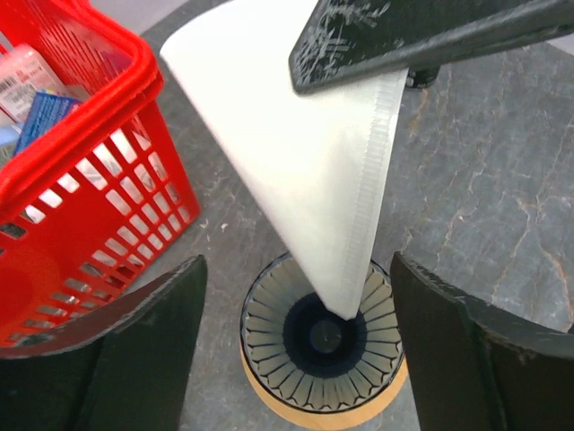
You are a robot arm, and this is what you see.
Query: How far off is point (564, 102) from point (51, 338)? [centimetres] Return JSON.
Result: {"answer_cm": 60.4}
Query: What depth would a depth sensor at the camera report for point (251, 50)? [centimetres] Return JSON.
Result: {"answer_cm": 12.5}
Query: Give me the depth of point (236, 218). [centimetres] Return JSON.
Result: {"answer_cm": 47.2}
Query: the camera and point (51, 338) less than 12cm apart? Return JSON.
Result: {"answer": true}
Query: Less than 20cm from the camera: is that where point (75, 71) is? Return JSON.
Result: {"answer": false}
Query: Need depth of point (356, 201) from the camera. [centimetres] Return JSON.
Result: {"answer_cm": 12.6}
Query: Along the viewing direction, how far away is point (564, 102)? [centimetres] Return JSON.
Result: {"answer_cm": 48.6}
